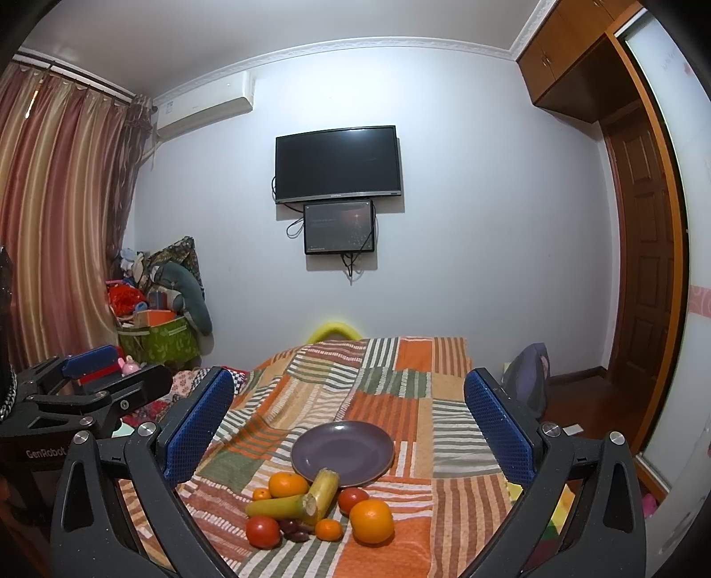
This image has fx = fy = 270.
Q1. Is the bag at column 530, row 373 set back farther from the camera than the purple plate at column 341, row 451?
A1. yes

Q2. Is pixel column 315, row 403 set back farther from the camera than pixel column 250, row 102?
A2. no

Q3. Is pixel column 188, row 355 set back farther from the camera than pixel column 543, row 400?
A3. yes

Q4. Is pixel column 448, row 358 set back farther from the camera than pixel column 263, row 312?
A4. no

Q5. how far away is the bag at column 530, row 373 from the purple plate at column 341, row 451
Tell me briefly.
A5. Somewhere around 1311 mm.

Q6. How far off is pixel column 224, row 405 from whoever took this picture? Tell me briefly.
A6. Roughly 100 mm.

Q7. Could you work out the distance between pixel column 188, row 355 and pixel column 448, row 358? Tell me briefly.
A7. Straight line: 1567 mm.

